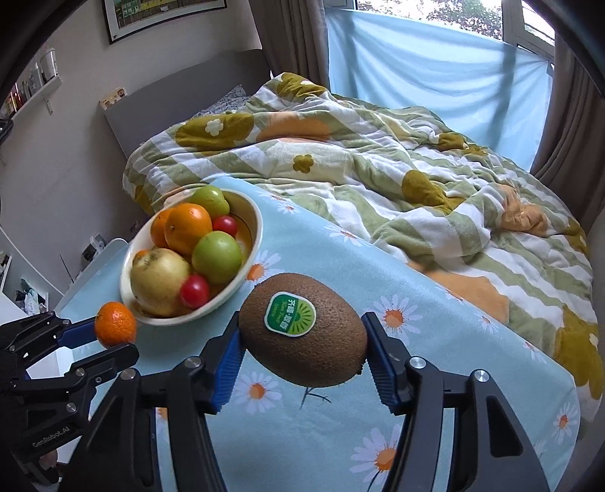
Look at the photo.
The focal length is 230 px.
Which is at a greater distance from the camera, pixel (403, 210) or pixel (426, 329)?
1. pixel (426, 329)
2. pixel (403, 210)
2
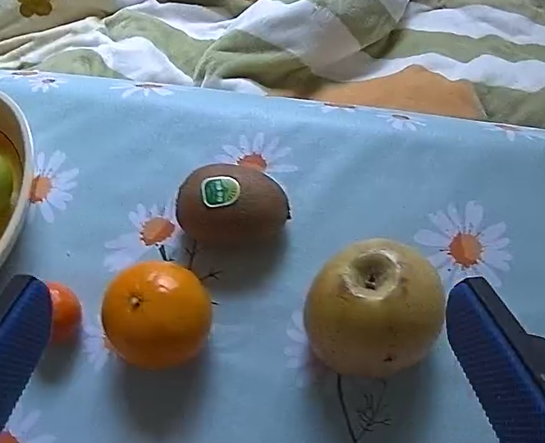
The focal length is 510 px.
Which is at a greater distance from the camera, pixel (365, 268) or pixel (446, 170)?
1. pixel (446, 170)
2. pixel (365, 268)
1
